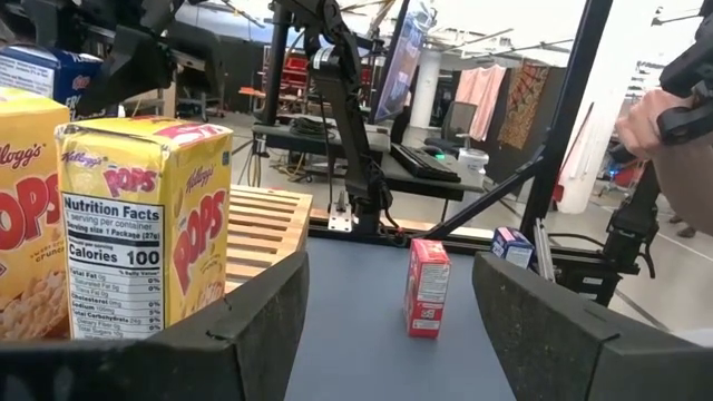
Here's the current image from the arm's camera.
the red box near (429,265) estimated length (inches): 5.3
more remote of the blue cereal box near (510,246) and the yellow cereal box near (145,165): blue cereal box
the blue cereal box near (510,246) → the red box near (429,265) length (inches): 7.2
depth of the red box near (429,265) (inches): 18.2
